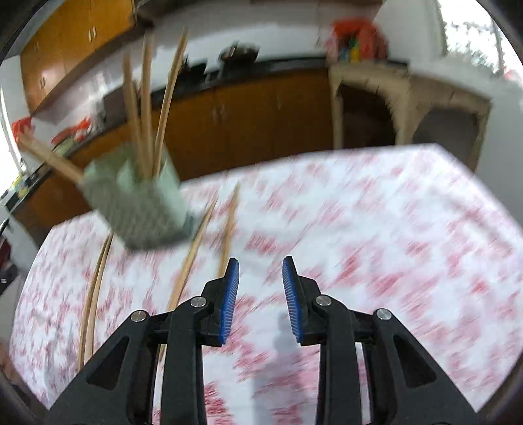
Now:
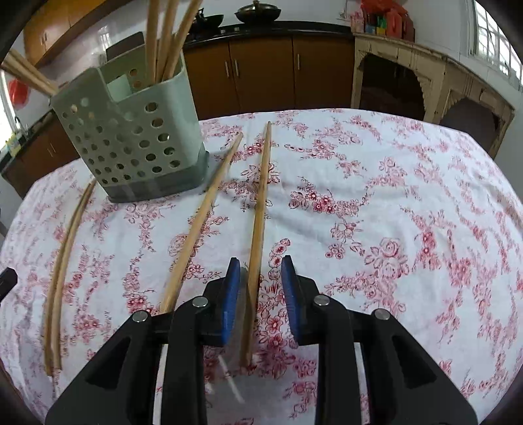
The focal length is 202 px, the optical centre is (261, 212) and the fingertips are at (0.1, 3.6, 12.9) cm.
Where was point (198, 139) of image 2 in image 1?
[183, 211]
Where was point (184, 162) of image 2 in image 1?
[175, 226]
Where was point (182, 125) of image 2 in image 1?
[171, 205]
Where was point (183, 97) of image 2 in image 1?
[169, 184]
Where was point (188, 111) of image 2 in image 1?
[174, 193]
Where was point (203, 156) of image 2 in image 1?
[189, 218]
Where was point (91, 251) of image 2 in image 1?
[117, 285]
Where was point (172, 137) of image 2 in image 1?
[165, 213]
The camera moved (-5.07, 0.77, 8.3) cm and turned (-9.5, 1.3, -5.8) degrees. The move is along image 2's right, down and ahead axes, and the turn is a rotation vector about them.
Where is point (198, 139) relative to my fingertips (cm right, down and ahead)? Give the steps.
Match in image 1: (183, 211)
Lens distortion: too large to triangulate
Depth ≈ 18.4 cm
Right of the camera ≈ -6.3 cm
Down from the camera ≈ -7.2 cm
Offset = (right, down, depth) − fingertips = (-6.3, -7.2, 18.4) − (0.1, 3.6, 12.9) = (-6.4, -10.8, 5.5) cm
Between the fingers? no
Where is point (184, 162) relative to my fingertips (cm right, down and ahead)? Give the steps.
Match in image 1: (175, 226)
Lens distortion: too large to triangulate
Depth ≈ 16.7 cm
Right of the camera ≈ -6.9 cm
Down from the camera ≈ -4.5 cm
Offset = (right, down, depth) − fingertips = (-6.9, -4.5, 16.7) − (0.1, 3.6, 12.9) = (-7.0, -8.1, 3.8) cm
Between the fingers? no
